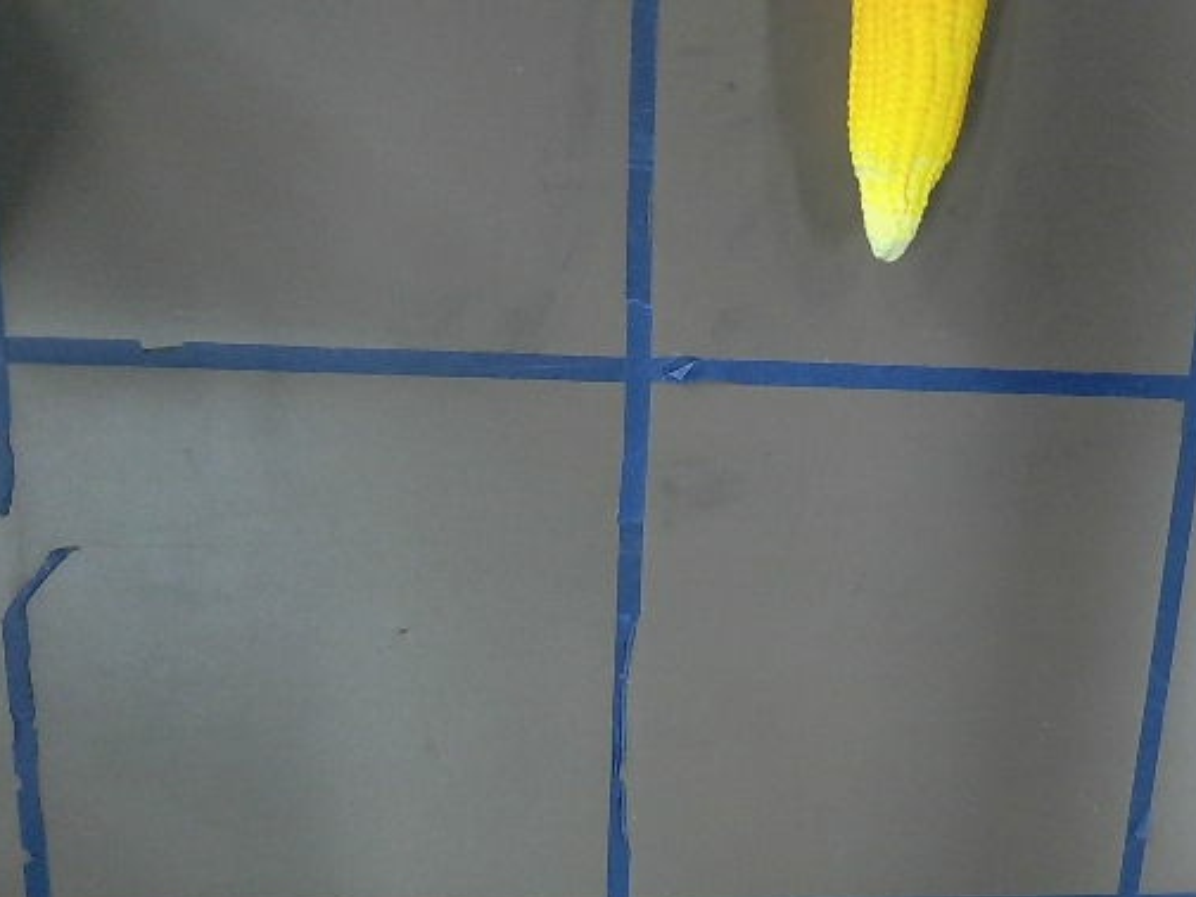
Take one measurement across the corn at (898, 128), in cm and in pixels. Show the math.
Actual size ≈ 3.8 cm
Opposite edges: (850, 127), (956, 131)
Apparent size = √((956 - 850)² + (131 - 127)²) = 106 px
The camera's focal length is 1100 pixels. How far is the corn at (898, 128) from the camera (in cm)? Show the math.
Depth = focal length × actual size / apparent size = 1100 × 3.8 / 106 = 39.4 cm
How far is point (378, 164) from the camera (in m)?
0.413
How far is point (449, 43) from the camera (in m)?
0.406
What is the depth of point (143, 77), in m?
0.398
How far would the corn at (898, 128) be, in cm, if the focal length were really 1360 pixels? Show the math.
Depth = focal length × actual size / apparent size = 1360 × 3.8 / 106 = 48.8 cm
